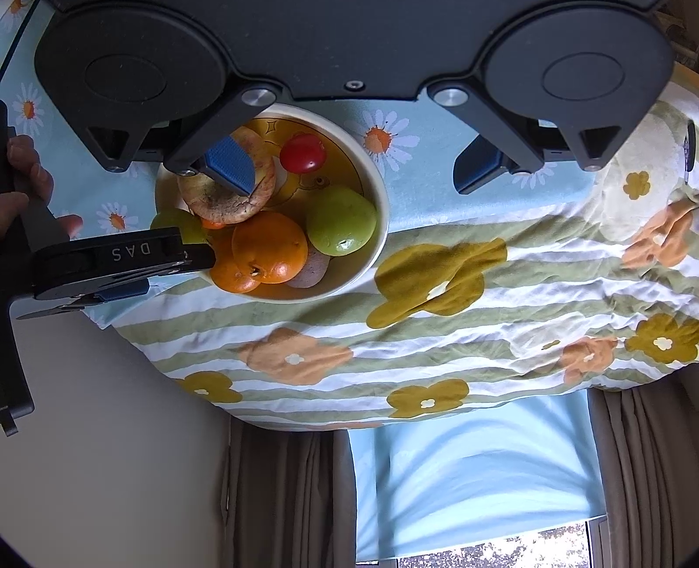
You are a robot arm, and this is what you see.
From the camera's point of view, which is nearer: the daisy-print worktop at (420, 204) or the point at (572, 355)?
The daisy-print worktop at (420, 204) is in front.
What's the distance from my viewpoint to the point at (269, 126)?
Its depth is about 22.3 centimeters.
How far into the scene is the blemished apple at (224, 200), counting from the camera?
Roughly 20.0 centimeters from the viewpoint.
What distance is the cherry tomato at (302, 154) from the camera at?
I'd estimate 22.0 centimeters.
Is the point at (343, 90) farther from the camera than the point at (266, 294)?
Nope.
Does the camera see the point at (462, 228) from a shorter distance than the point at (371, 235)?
Nope.
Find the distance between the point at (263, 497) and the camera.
108.2 centimeters.
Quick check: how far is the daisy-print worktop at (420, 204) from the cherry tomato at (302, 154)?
Around 11.7 centimeters, point to point.
